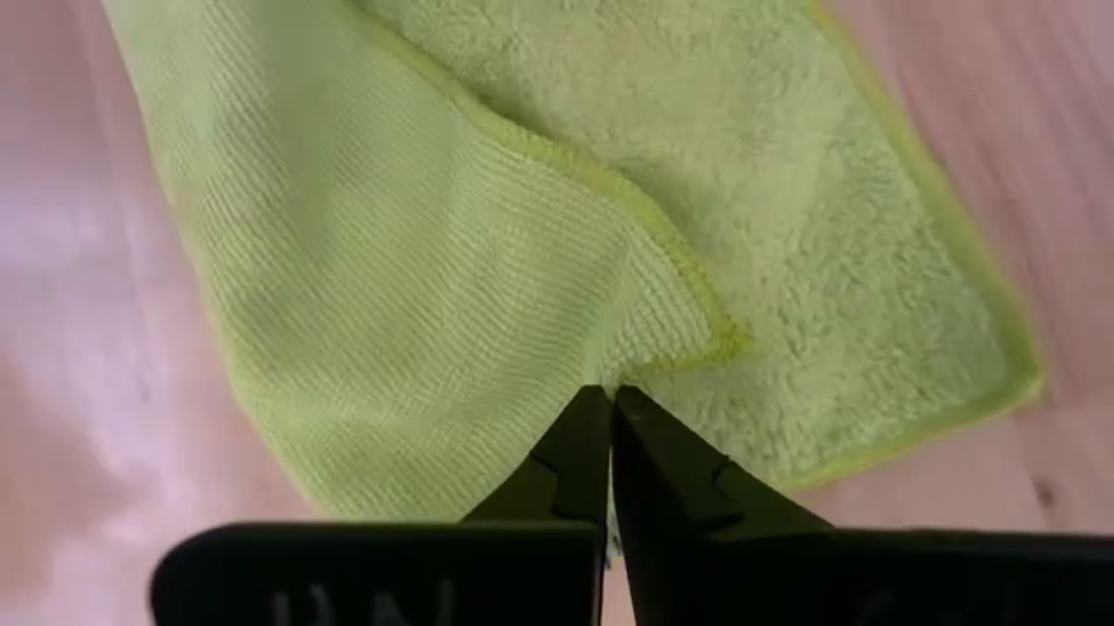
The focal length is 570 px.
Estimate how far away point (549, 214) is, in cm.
13.5
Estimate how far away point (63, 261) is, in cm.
21.2
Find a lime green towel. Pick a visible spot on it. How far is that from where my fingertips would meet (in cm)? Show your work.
Where the fingertips would meet: at (614, 417), depth ≈ 11.0 cm
Lime green towel: at (449, 270), depth ≈ 14.7 cm
Ahead = object depth − fingertip depth = 14.7 − 11.0 = 3.7 cm
Right of the fingertips ≈ -3.9 cm
Down from the fingertips ≈ -3.2 cm
Total distance = √(ahead² + right² + down²) = √(3.7² + (-3.9)² + (-3.2)²) = 6.3 cm
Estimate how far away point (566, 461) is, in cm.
7.3
